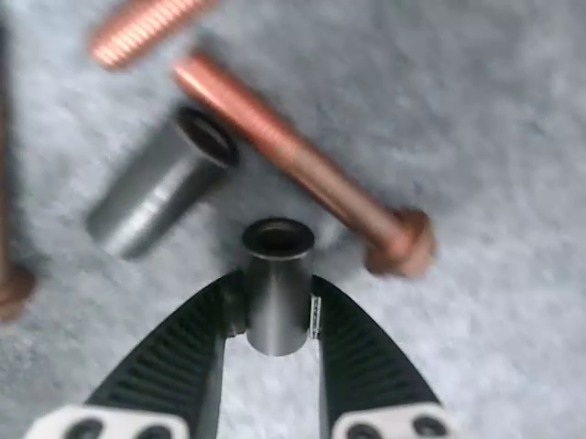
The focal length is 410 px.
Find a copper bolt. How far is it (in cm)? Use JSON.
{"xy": [399, 235], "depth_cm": 10.0}
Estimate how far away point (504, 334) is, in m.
0.144
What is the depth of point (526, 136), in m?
0.102
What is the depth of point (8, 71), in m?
0.086
